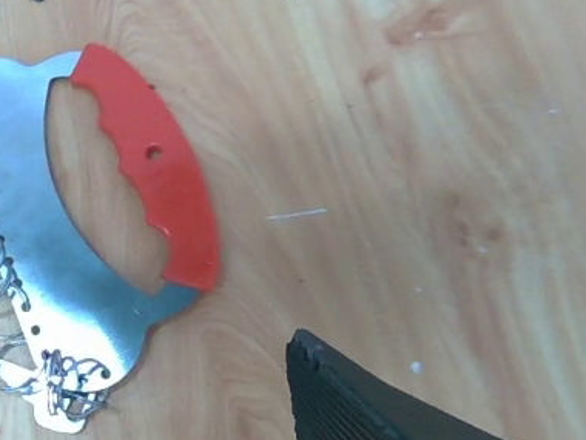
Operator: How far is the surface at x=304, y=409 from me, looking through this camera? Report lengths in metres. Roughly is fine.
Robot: Approximately 0.13 meters
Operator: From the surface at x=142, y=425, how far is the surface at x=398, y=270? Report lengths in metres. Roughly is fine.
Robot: Approximately 0.11 meters
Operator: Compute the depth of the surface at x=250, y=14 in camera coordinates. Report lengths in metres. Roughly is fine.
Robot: Approximately 0.29 meters
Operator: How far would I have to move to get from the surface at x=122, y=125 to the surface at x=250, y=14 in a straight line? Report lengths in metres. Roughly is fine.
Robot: Approximately 0.07 meters
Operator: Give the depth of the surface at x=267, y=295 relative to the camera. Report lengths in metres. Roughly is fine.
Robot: Approximately 0.25 meters
